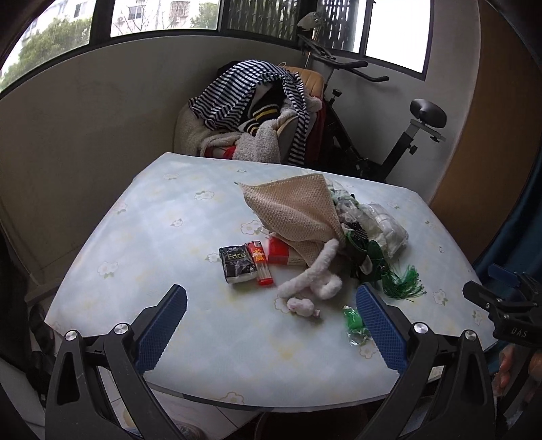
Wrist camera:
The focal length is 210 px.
Operator: Determine whether the beige knit cloth at (298, 210) is positioned farther from the camera than the white fluffy toy at (313, 281).
Robot: Yep.
Operator: Determine whether the surface at (263, 267) is positioned farther from the camera than the flowered table at (214, 333).
Robot: Yep.
Operator: Determine whether the surface at (214, 300) is positioned farther from the camera than the surface at (226, 71).
Robot: Nope.
Operator: Determine whether the surface at (222, 341) is positioned farther from the camera than the black packet at (237, 262).
Robot: Nope.
Operator: Determine whether the surface at (430, 148) is positioned farther from the camera than the red lighter at (259, 262).
Robot: Yep.
Operator: Give the depth of the surface at (375, 128) relative to the camera. (Unit: inches) Just the number.
Robot: 43.1
Operator: What distance separates the beige knit cloth at (298, 210) from the flowered table at (214, 333) (inches)? Just the number.
Robot: 8.4
